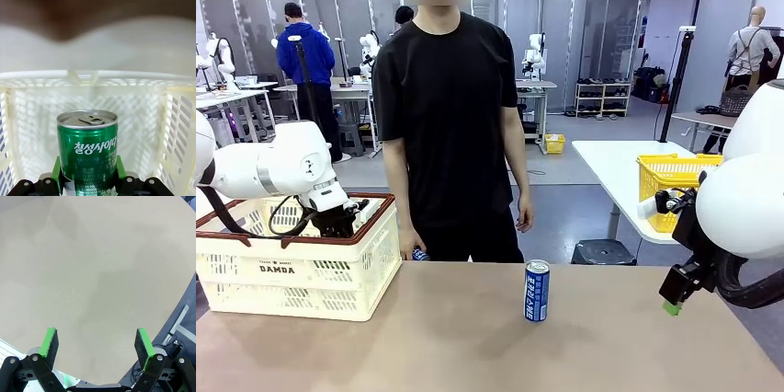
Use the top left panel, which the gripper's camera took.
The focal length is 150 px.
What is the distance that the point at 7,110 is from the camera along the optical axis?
193 millimetres

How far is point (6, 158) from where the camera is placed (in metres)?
0.174

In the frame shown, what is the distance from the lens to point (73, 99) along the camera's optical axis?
7.85 inches

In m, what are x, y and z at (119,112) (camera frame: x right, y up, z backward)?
(0.030, -0.020, -0.208)

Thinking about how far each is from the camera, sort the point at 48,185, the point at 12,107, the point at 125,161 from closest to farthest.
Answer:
1. the point at 48,185
2. the point at 12,107
3. the point at 125,161

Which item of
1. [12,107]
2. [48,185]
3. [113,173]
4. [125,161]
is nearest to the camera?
[48,185]

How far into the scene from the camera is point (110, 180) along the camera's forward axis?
0.101 metres

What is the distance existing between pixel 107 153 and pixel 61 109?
12.3cm

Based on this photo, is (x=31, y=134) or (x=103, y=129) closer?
(x=103, y=129)

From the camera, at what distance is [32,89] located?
192 mm

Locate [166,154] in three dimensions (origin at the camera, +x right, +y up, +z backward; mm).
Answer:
(102, -82, -193)

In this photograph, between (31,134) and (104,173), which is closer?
(104,173)

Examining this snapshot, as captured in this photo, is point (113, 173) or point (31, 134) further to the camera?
point (31, 134)

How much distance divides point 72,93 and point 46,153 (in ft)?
0.360

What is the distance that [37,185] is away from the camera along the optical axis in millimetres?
82

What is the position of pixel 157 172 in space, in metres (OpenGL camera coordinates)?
(0.101, -0.123, -0.213)

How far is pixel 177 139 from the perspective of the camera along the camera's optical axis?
0.168 meters

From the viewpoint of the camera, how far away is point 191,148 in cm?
13.5

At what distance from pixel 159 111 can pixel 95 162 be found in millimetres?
154

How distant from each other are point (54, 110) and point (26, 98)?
0.148 ft

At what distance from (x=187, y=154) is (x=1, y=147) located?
23.8 centimetres

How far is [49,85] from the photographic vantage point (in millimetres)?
191

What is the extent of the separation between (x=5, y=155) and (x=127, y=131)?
0.185 m
